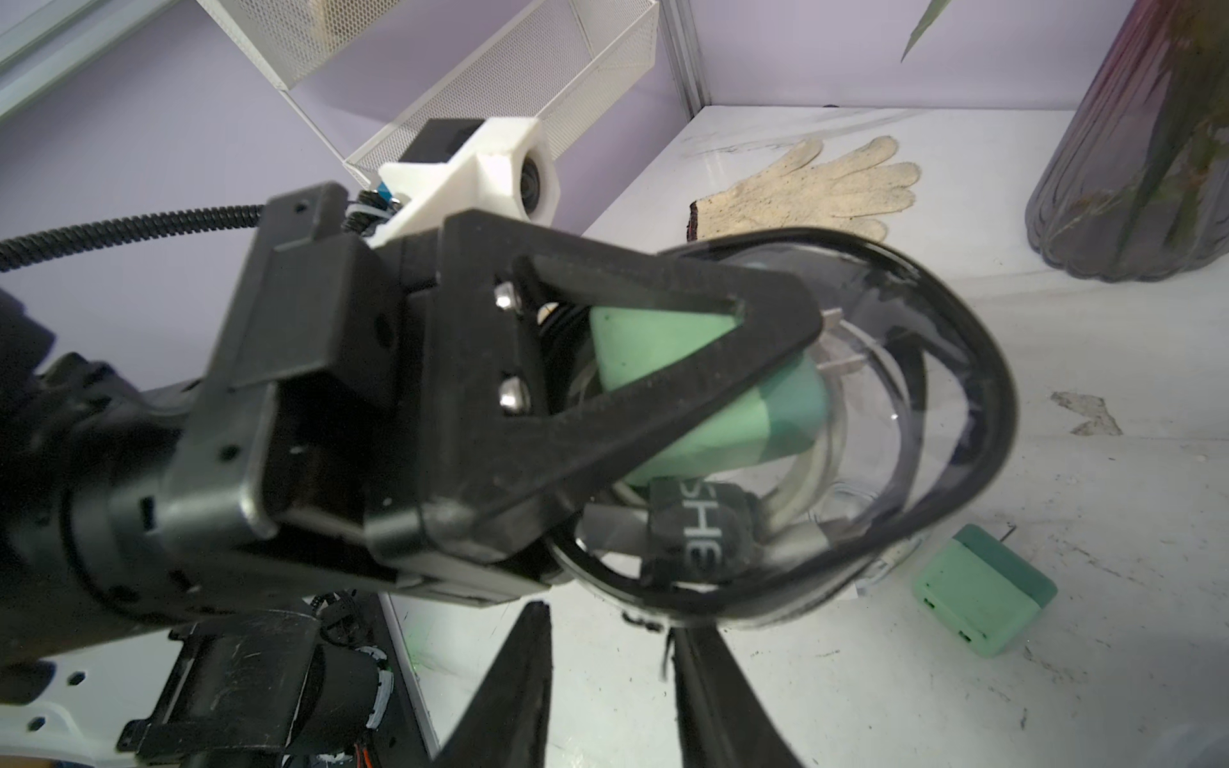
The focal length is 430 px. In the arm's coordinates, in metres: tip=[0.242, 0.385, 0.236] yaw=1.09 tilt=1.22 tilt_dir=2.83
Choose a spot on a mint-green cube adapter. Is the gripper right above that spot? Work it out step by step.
Mint-green cube adapter: pixel (979, 587)
Where the gripper would land: (609, 620)
Gap right in the image: about 0.120 m
Gap up in the image: about 0.045 m
Image right, in the arm's axes = (cos(yaw), sin(yaw)) = (cos(1.09), sin(1.09)) = (0.462, 0.887)
Image up, in the arm's axes = (-sin(yaw), cos(yaw)) = (-0.887, 0.462)
Move = gap right * image right + gap up * image up = 0.120 * (0.462, 0.887) + 0.045 * (-0.887, 0.462) = (0.016, 0.127) m
New position = tip + move = (0.242, 0.385) + (0.016, 0.127) = (0.258, 0.512) m
Distance to move = sqrt(0.016^2 + 0.127^2) = 0.128 m
Lined up (within 0.02 m)? 0.128 >= 0.02, so no
